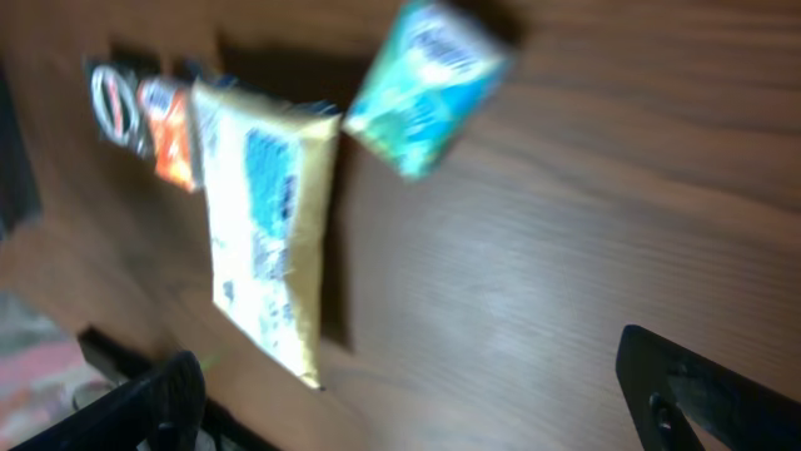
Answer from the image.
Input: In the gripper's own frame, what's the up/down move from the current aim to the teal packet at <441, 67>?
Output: 6.0 centimetres up
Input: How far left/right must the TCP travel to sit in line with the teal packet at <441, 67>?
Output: 1.9 centimetres right
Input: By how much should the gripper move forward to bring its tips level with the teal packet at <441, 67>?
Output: 11.7 centimetres
